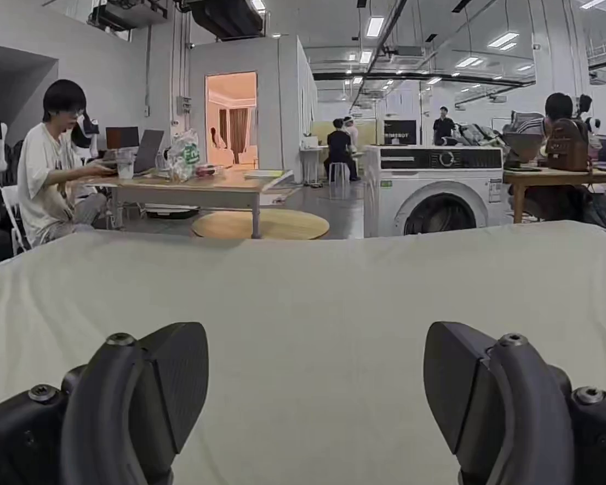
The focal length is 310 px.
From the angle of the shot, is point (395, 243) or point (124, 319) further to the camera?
point (395, 243)

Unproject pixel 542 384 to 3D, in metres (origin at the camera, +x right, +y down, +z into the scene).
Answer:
(0.061, 0.041, 0.062)

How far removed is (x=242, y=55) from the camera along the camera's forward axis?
215.09 inches

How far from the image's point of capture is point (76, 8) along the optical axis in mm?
3434

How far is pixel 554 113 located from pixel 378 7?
6.685 meters

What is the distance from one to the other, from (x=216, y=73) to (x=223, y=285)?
623.6cm

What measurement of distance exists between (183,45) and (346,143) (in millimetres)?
3948

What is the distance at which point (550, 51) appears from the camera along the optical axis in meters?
4.134

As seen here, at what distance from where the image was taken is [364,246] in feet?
3.020

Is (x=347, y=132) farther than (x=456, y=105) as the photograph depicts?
No

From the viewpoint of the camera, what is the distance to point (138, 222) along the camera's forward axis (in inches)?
138.50

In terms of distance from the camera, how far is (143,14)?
410.0 cm

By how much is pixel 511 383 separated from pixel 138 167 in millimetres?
1497

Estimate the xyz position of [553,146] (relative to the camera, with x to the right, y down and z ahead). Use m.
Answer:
(1.294, -0.434, 1.209)

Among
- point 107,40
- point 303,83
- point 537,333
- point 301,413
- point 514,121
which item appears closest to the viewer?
point 301,413

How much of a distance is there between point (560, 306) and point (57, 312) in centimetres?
93.8

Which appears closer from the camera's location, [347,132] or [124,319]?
[124,319]

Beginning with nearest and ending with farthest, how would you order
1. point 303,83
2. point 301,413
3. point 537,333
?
point 301,413 → point 537,333 → point 303,83

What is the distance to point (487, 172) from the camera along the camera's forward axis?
1.196 meters

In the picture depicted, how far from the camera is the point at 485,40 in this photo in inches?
232.94

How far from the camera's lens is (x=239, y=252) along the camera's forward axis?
880mm

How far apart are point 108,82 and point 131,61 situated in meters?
0.848

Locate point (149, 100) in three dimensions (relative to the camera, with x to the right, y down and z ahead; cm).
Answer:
(-302.4, -262.5, 513.4)
